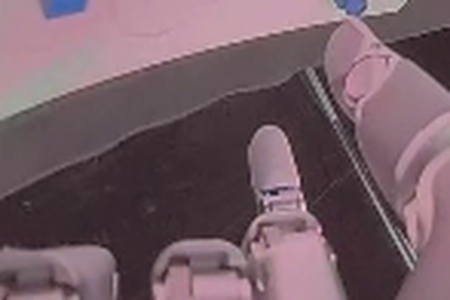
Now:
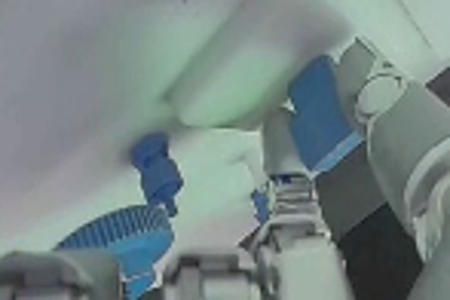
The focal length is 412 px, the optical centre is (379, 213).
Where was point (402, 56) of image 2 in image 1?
out of view
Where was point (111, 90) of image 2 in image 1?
out of view
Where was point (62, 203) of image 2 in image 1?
out of view
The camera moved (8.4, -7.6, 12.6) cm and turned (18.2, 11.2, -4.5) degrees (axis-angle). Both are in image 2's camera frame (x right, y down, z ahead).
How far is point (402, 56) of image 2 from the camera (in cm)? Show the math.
In image 1: out of view, so can't triangulate
Estimated depth ~ 19.0 cm
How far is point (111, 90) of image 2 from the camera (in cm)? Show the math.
In image 1: out of view, so can't triangulate
Estimated depth ~ 9.0 cm
